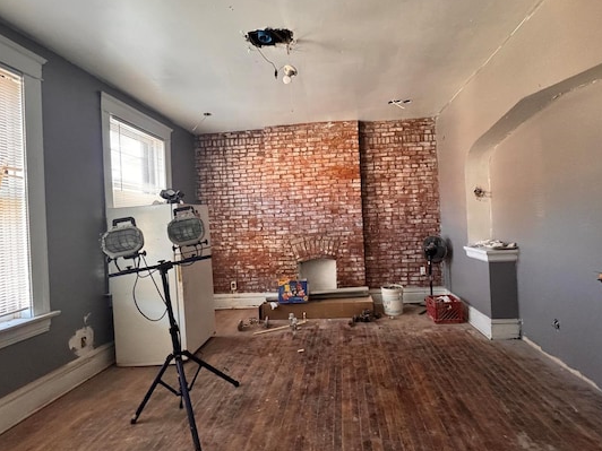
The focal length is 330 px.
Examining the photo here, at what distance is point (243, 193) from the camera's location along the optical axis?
558 centimetres

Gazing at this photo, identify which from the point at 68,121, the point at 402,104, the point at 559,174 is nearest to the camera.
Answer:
the point at 559,174

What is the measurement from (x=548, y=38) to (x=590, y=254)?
1.58 metres

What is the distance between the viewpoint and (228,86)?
368 centimetres

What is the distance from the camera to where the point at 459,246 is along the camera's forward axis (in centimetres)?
438

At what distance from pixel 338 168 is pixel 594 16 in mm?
3658

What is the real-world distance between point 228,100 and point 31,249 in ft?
8.26

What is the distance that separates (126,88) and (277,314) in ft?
11.1

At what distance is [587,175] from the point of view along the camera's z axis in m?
2.19

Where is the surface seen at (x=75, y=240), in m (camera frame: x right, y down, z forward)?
(-2.00, 0.13, 3.11)

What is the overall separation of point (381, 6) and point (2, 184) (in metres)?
3.01

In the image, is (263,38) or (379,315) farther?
(379,315)

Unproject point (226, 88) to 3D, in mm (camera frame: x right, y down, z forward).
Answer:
(-816, -1540, 3742)

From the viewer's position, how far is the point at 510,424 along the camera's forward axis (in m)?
2.01

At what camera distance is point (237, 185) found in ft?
18.4

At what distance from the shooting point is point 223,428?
2227mm

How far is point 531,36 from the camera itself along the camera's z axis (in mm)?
2409

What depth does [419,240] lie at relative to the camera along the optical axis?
5.24 m

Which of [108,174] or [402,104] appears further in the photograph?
[402,104]

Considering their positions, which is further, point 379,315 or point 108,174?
point 379,315

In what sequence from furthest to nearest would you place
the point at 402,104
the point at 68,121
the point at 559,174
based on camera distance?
1. the point at 402,104
2. the point at 68,121
3. the point at 559,174

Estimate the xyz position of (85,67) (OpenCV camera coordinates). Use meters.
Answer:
(-2.01, -1.49, 3.23)

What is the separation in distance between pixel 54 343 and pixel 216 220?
10.0 feet
